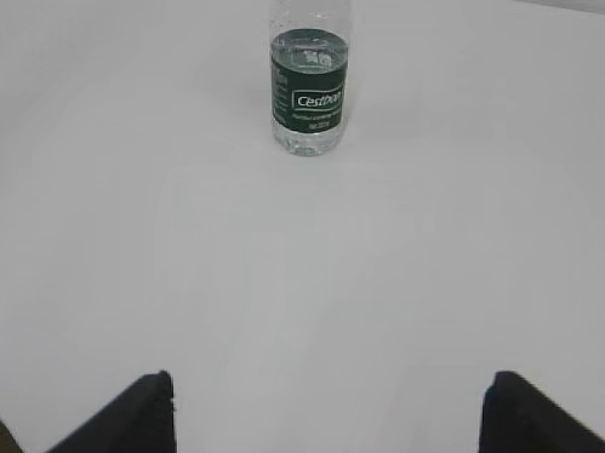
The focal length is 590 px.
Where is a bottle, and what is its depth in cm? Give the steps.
Location: (307, 90)
Opposite edges: (270, 78), (346, 78)
Apparent span = 346 - 270 = 76 px
Real span ≈ 5.7 cm
Distance = focal length × real span / apparent span = 590 × 5.7 / 76 = 44.2 cm
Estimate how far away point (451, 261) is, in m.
0.43
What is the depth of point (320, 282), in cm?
41.6
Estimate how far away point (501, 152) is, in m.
0.51
